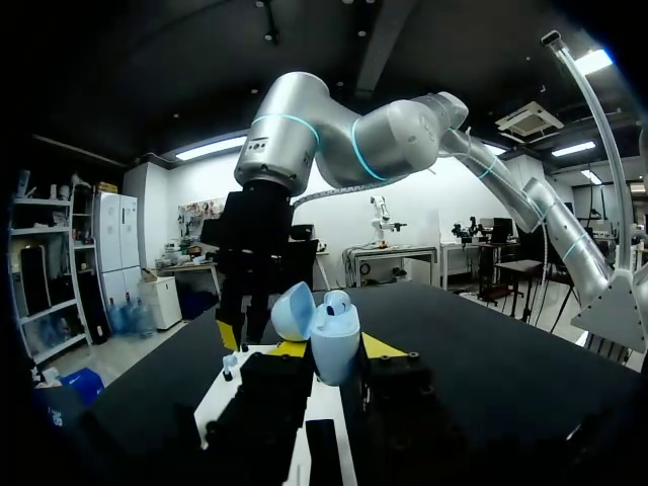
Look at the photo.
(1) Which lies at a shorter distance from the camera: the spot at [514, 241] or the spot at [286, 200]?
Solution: The spot at [286, 200], I think.
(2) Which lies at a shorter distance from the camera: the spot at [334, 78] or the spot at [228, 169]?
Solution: The spot at [334, 78], I think.
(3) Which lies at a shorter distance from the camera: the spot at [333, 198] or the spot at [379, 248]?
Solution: The spot at [379, 248], I think.
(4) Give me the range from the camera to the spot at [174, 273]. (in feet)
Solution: Roughly 8.8 feet.
